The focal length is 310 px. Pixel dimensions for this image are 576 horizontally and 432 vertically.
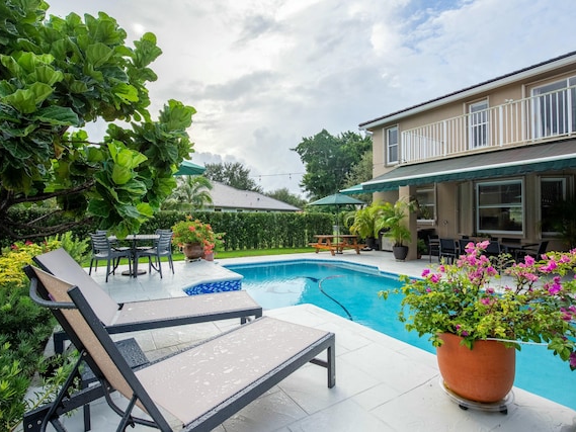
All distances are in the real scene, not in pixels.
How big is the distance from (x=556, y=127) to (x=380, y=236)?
9.23 meters

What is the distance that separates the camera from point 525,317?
9.50 ft

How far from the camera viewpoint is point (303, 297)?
9.77 metres

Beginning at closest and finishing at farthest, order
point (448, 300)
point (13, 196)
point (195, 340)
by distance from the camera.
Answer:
1. point (13, 196)
2. point (448, 300)
3. point (195, 340)

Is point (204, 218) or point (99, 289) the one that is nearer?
point (99, 289)

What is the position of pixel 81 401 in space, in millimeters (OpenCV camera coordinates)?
(-1572, 1408, 2280)

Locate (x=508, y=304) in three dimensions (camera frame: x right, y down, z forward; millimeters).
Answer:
(2072, 829, 2954)

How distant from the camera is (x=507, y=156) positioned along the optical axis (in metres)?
11.2

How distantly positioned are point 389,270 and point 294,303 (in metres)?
4.84

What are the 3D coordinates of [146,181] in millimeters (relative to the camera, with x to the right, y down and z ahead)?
(-1257, -305, 2673)

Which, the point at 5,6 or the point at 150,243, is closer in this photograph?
the point at 5,6

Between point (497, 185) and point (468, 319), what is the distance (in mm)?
13900

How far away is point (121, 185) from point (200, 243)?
11081 millimetres

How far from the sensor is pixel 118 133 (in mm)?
3009

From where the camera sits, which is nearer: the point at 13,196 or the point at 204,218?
the point at 13,196

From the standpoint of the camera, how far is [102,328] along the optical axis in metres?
1.72

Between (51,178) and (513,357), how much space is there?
4.77 metres

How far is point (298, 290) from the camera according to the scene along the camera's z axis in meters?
10.6

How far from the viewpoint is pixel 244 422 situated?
2.92 meters

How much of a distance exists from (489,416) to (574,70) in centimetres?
1408

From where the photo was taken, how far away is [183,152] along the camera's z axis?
3.17 m

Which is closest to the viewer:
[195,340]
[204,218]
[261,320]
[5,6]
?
[5,6]

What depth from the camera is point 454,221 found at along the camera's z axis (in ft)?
50.8
